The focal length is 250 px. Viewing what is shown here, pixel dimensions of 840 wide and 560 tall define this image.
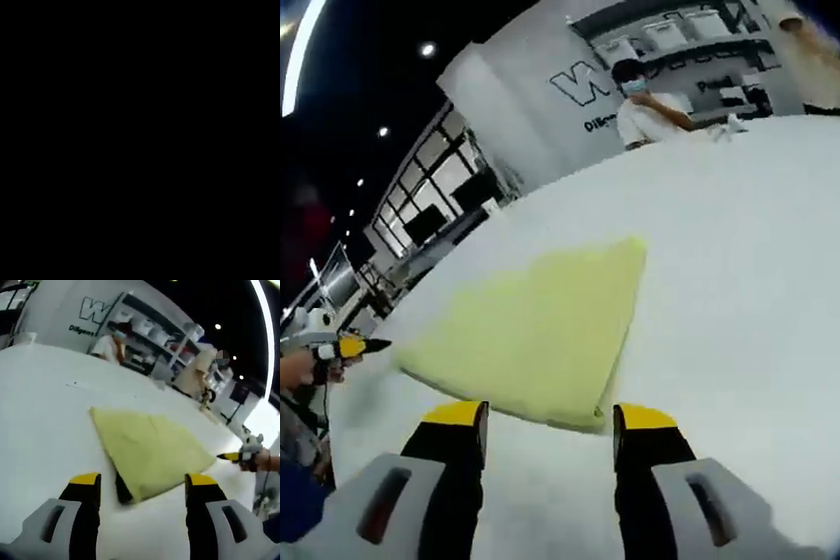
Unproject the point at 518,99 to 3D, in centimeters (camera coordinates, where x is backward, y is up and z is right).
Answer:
(-209.7, 194.7, -40.0)

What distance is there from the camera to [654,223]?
0.298m

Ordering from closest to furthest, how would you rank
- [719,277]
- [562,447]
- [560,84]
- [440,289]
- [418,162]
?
[562,447] < [719,277] < [440,289] < [560,84] < [418,162]

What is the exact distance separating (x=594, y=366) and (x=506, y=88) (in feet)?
9.459

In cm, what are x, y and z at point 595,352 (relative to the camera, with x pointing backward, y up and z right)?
(-18.1, -5.4, 2.8)

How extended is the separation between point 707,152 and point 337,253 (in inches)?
50.00

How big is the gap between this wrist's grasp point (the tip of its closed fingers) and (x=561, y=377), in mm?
50

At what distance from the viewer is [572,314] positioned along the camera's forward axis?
23.3cm

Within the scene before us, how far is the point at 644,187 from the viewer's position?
42.7cm

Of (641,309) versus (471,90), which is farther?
(471,90)

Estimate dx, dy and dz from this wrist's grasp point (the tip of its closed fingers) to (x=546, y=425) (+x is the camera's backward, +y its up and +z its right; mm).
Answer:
(-20, -37, -10)

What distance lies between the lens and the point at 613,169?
2.258 feet

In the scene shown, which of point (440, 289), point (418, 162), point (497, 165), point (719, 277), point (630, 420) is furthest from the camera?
point (418, 162)

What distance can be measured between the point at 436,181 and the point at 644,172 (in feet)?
14.457

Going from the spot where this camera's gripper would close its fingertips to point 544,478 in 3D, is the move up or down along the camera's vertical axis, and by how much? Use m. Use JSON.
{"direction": "down", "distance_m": 0.057}

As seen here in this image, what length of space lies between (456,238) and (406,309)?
1.892 metres

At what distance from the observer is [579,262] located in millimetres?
315

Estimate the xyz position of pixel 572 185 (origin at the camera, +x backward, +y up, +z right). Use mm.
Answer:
(-795, 324, 45)

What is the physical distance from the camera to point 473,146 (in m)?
2.413

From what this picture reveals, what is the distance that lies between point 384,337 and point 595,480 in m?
0.689

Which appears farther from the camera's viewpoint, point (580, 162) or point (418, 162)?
point (418, 162)

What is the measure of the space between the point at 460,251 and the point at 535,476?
2.869 ft

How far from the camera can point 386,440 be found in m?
0.193

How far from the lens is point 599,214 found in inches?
16.70

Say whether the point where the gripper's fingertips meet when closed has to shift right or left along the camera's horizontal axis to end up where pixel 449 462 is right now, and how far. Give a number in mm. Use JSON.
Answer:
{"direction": "left", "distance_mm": 35}

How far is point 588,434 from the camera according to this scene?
0.417 feet

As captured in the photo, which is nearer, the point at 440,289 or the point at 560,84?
the point at 440,289
